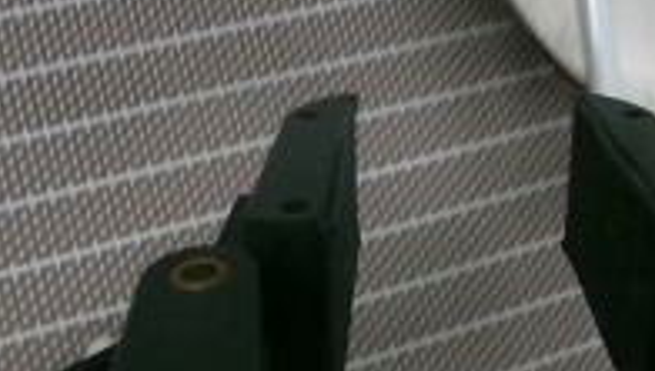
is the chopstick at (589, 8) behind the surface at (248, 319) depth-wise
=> Yes
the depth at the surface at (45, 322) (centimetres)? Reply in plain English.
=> The surface at (45, 322) sits 15.4 cm from the camera.
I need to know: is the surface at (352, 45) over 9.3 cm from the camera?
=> Yes
